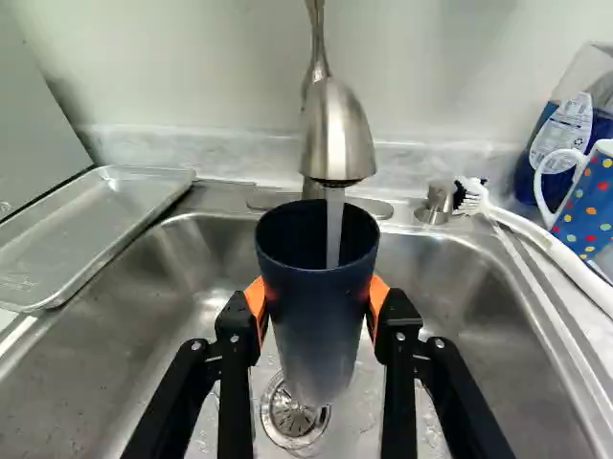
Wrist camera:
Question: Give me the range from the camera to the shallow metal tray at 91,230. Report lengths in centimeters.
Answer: 36.8

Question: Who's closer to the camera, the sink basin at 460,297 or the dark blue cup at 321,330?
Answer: dark blue cup

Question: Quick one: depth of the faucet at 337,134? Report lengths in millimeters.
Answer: 138

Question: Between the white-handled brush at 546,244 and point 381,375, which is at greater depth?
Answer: point 381,375

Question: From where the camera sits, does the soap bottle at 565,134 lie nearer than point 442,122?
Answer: Yes.

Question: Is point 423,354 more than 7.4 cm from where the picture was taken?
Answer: Yes.

